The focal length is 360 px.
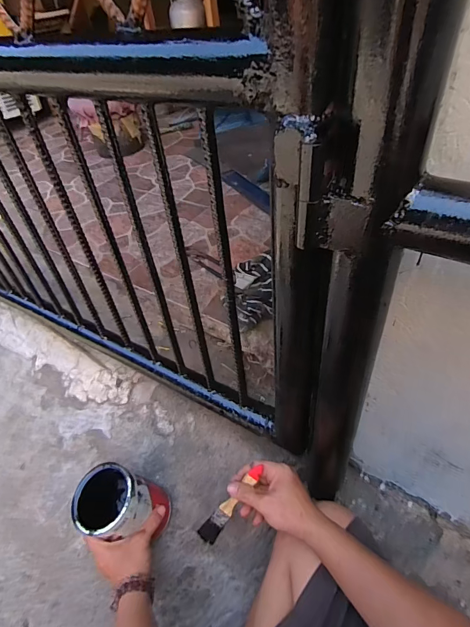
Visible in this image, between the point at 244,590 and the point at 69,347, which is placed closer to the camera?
the point at 244,590

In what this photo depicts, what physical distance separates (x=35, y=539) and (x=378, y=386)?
68.7 cm

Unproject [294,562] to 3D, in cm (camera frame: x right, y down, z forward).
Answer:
(7.8, 32.6, 47.7)

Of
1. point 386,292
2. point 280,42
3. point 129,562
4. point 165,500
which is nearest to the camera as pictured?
point 280,42

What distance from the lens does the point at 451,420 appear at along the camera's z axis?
45.5cm

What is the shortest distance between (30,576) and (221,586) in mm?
358

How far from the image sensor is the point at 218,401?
561 millimetres

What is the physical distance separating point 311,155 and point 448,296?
0.743 feet

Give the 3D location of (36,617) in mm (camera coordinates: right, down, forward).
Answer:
(-338, 517, 620)

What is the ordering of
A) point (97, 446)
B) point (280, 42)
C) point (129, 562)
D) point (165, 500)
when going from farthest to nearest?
point (97, 446), point (165, 500), point (129, 562), point (280, 42)

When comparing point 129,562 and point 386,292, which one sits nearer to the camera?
point 386,292

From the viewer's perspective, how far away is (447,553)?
1.844 feet

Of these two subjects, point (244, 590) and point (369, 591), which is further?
point (244, 590)

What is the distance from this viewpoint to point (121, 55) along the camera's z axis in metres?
0.271

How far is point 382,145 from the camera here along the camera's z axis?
22.0 centimetres

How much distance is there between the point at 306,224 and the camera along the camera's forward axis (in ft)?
0.820

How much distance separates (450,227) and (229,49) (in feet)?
0.575

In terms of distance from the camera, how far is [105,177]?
57.49 inches

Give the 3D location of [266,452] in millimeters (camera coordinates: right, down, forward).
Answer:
(57, 247, 646)

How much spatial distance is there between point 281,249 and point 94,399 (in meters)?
0.644

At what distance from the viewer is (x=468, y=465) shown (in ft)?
1.571

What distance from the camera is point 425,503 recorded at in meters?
0.596

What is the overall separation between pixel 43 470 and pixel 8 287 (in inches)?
16.02
